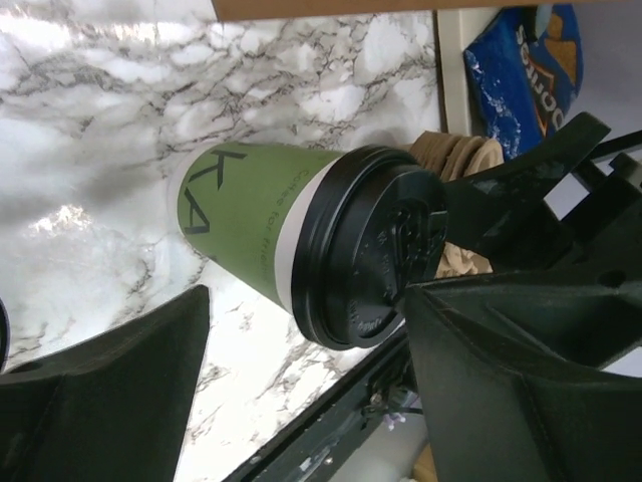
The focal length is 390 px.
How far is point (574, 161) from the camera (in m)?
0.21
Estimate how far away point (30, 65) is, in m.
0.15
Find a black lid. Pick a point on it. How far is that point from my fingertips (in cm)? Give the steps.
Where the fingertips would meet: at (306, 295), depth ≈ 14.9 cm
Black lid: at (373, 233), depth ≈ 14.0 cm
Forward = object depth − fingertip depth = 14.0 − 14.9 = -0.9 cm
Right of the fingertips ≈ 2.4 cm
Down from the fingertips ≈ -2.3 cm
Total distance = √(forward² + right² + down²) = √((-0.9)² + 2.4² + (-2.3)²) = 3.4 cm
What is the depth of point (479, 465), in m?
0.08
